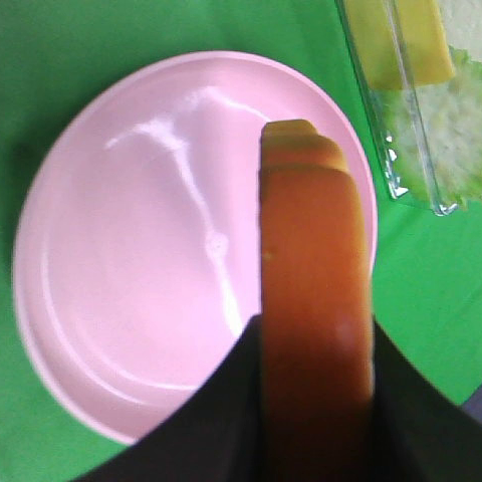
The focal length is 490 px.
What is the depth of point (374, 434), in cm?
8.2
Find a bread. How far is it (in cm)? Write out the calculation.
Location: (315, 291)
Endpoints: (262, 302), (369, 300)
Span in pixels = sqrt((369 - 262)**2 + (302 - 300)**2) = 107 px
Real span ~ 1.8 cm
Depth = focal length * real span / span in pixels = 490 * 1.8 / 107 = 8.2 cm
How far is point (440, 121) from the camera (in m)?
0.313
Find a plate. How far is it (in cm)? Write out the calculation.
Location: (137, 260)
Endpoints: (22, 339), (336, 106)
Span in pixels = sqrt((336 - 22)**2 + (339 - 106)**2) = 391 px
Real span ~ 19.9 cm
Depth = focal length * real span / span in pixels = 490 * 19.9 / 391 = 24.9 cm
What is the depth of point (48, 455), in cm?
24.0
